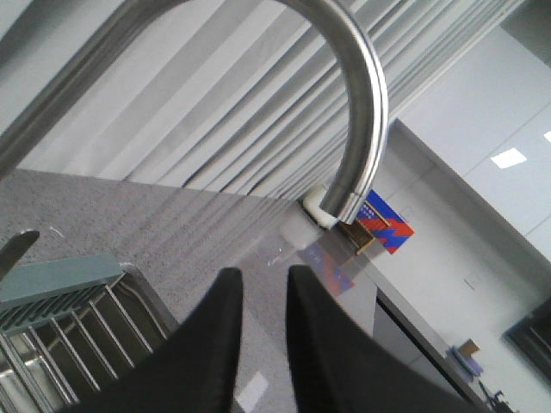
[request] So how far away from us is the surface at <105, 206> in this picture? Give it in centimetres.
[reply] I'd estimate 70.4 centimetres.
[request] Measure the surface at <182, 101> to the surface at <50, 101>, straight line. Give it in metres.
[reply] Around 0.469 metres.
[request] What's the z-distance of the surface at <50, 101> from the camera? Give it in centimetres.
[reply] The depth is 29.7 centimetres.
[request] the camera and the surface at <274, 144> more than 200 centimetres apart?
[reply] no
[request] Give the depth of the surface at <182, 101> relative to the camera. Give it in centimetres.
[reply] Somewhere near 75.6 centimetres.
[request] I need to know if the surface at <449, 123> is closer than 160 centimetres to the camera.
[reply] no
